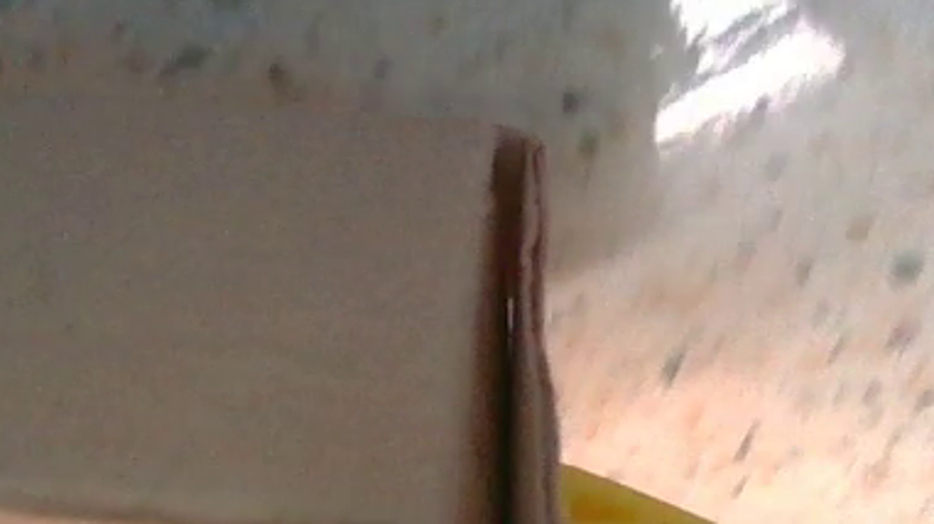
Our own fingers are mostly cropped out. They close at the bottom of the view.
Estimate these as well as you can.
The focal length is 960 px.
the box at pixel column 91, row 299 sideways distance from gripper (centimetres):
left by 3
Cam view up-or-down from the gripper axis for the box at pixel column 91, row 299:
up
